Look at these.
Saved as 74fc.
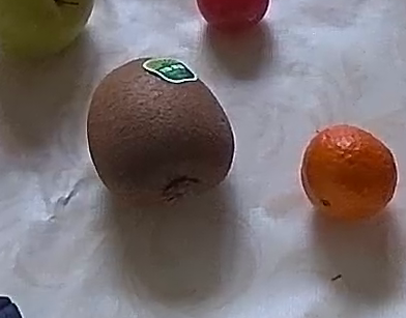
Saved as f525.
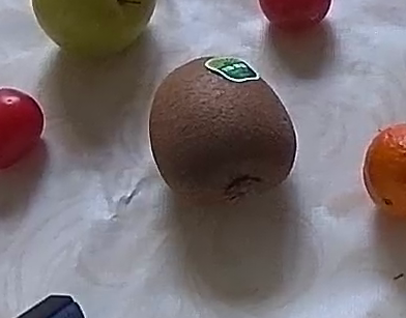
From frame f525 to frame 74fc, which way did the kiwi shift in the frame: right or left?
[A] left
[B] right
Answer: [A]
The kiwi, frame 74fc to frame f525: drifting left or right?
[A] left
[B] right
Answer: [B]
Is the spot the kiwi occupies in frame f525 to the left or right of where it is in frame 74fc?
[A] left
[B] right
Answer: [B]
